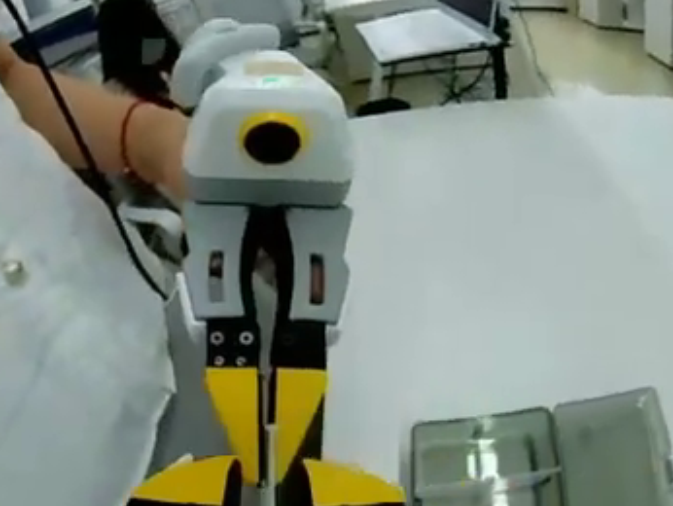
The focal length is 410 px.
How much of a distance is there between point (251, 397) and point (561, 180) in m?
0.569

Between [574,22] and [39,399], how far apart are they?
17.332 feet

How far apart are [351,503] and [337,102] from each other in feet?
0.451

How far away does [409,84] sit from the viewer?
8.510 feet

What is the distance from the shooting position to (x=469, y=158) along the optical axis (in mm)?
621

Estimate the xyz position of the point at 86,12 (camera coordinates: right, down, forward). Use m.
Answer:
(-1.182, -1.249, 1.524)

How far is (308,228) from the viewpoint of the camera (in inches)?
7.62

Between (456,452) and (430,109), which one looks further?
(430,109)

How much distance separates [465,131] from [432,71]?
225.1cm

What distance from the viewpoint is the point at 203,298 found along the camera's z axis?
0.541 feet

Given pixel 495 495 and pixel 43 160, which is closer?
pixel 43 160

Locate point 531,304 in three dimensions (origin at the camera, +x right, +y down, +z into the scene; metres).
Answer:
(0.214, 0.052, 0.408)

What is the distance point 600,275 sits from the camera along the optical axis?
41.3 centimetres

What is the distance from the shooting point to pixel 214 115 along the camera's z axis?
148 mm

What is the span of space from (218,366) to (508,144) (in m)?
0.629

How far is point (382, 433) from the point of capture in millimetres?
342

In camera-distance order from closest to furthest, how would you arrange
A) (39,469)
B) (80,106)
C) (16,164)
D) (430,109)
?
(39,469), (16,164), (80,106), (430,109)

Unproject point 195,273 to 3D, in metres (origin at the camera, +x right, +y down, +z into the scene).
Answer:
(-0.061, 0.009, 0.171)

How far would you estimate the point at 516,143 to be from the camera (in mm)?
632

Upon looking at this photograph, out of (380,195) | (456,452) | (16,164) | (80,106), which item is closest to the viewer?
(16,164)

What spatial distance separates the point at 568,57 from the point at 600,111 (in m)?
2.910

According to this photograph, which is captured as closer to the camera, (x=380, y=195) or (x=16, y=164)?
(x=16, y=164)

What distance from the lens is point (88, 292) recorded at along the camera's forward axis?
0.210 meters
